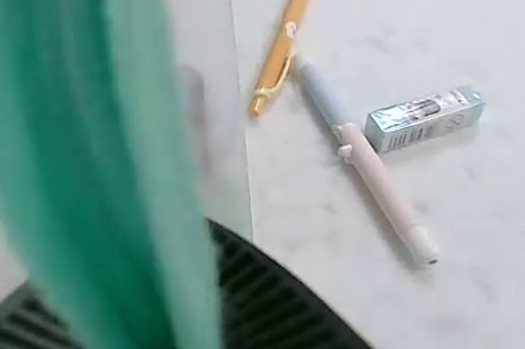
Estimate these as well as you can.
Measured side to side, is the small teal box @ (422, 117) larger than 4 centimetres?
No.
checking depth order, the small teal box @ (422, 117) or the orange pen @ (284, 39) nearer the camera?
The small teal box.
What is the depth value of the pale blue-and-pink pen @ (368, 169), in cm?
Roughly 29.1 centimetres.
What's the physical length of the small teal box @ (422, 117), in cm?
Roughly 6.1 centimetres.
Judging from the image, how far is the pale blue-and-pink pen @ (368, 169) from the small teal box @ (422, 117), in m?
Roughly 0.041 metres.
